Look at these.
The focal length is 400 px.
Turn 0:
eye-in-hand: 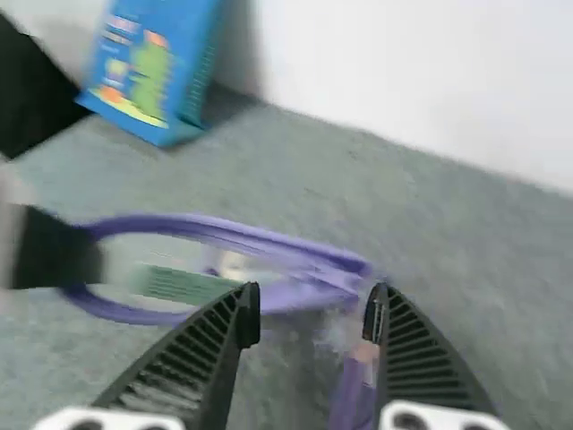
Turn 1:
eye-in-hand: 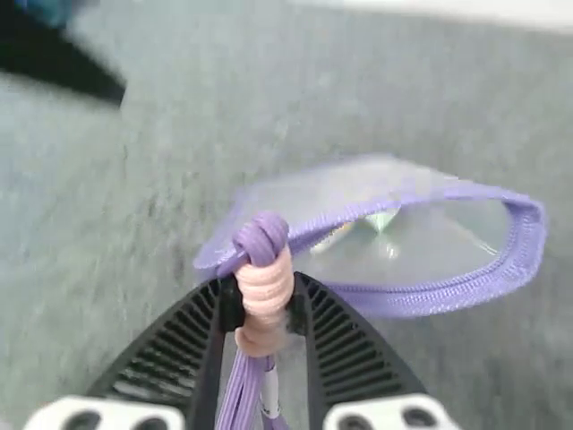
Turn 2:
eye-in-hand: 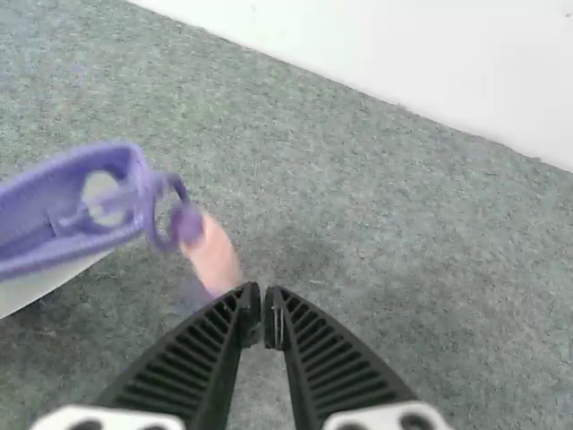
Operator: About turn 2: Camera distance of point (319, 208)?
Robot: 33.6 cm
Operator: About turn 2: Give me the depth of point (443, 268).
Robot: 33.1 cm
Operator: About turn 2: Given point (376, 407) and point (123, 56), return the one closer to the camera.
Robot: Point (376, 407)
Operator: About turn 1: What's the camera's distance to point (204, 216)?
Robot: 34.9 cm
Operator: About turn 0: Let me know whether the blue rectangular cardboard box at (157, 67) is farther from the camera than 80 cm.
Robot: No
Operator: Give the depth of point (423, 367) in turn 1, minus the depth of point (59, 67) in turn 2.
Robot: -9.8 cm
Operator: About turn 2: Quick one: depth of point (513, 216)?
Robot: 36.5 cm
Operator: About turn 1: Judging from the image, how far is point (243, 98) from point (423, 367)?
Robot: 31.3 cm
